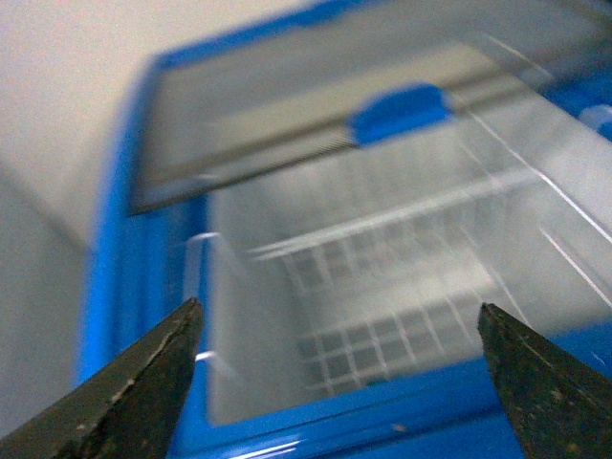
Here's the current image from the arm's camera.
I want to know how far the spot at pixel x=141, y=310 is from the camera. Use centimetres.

About 27.7 cm.

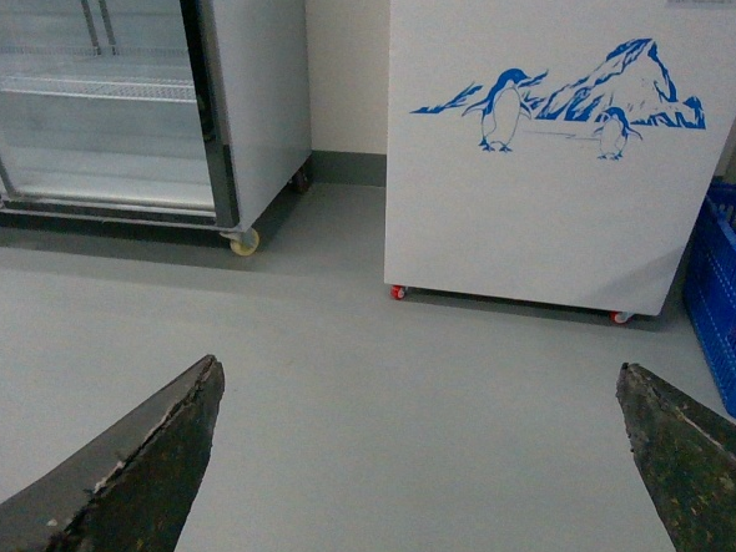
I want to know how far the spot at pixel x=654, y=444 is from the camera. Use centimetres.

About 8.7 cm.

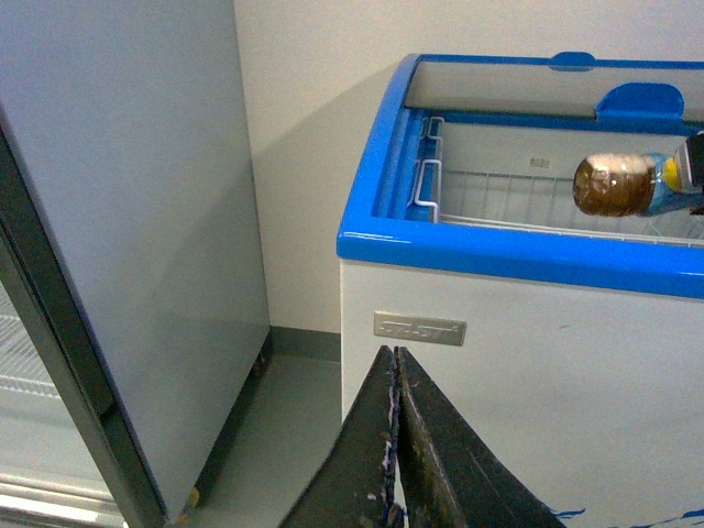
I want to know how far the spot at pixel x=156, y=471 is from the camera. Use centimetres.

About 70.4 cm.

